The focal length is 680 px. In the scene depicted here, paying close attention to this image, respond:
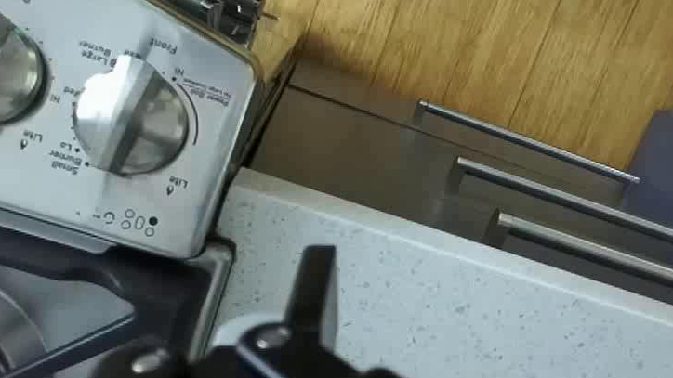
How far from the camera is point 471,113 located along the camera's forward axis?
126.5 cm

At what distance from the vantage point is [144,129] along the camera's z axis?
322mm

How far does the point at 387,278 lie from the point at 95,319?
16.3 centimetres

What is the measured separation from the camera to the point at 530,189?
685mm

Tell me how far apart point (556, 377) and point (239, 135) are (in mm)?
236

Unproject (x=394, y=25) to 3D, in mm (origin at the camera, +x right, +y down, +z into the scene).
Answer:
(105, -292, 1216)

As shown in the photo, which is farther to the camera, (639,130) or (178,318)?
(639,130)

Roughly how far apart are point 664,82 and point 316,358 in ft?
4.330

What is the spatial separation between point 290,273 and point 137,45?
14.1 centimetres

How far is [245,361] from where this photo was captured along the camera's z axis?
4.44 inches

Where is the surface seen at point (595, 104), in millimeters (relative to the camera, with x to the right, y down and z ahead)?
(492, -161, 1263)

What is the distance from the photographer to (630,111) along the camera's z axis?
1.268m

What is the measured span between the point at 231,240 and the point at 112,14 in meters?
0.126

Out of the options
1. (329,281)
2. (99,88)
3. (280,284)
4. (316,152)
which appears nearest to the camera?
(329,281)

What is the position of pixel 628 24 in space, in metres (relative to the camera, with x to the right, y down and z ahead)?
(0.537, -0.303, 1.220)

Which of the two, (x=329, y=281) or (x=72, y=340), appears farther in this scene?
(x=72, y=340)

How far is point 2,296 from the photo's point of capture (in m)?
0.389

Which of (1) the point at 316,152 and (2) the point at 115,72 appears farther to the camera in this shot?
(1) the point at 316,152

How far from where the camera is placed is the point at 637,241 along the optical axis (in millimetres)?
689

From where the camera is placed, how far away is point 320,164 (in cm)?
52.4

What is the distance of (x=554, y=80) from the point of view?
124.9 cm

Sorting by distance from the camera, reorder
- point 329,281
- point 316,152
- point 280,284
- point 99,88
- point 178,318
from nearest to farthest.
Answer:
point 329,281, point 99,88, point 178,318, point 280,284, point 316,152

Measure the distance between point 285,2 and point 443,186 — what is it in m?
0.720
